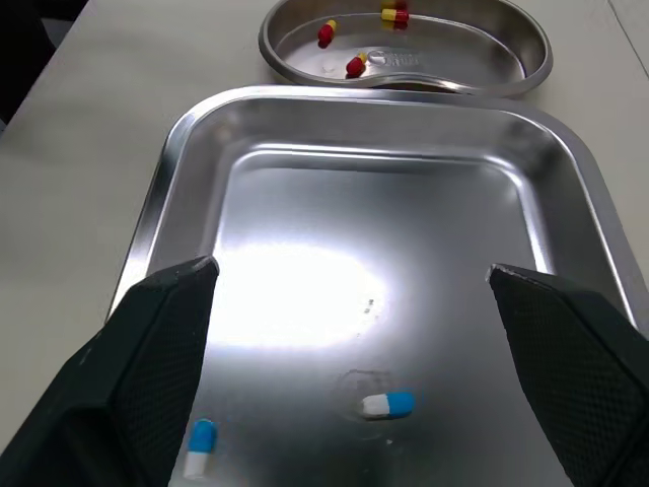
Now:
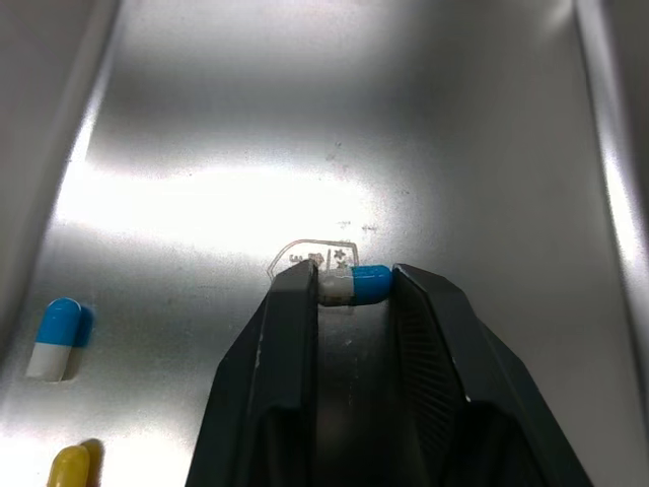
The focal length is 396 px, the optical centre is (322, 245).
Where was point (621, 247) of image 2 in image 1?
hidden
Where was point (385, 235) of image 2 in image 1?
[408, 366]
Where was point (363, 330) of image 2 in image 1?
[398, 435]
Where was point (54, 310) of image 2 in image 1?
[199, 428]
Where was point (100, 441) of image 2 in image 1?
out of view
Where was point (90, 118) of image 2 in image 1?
hidden
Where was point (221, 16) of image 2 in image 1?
[287, 211]
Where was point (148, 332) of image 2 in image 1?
[256, 441]
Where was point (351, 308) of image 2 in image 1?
[390, 420]
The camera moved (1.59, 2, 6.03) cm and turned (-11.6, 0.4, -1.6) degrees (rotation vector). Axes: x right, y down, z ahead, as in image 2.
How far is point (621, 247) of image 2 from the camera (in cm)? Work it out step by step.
Match in image 1: hidden, so can't triangulate
Estimated depth ≈ 11.3 cm
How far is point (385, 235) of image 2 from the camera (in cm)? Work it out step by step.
Match in image 1: (408, 366)
Lens distortion: small
Without the rotation = (408, 366) rotated by (11.6, -0.4, 1.6) degrees = (400, 284)
Disparity in y = 284 - 235 = 49 px
Pixels from centre = 284 - 245 = 39 px
Depth = (focal length * move down - pixels from centre * move ahead) / disparity = (396 * 2 - 39 * 6.03) / 49 = (792 - 235.17) / 49 = 556.83 / 49 = 11.4 cm
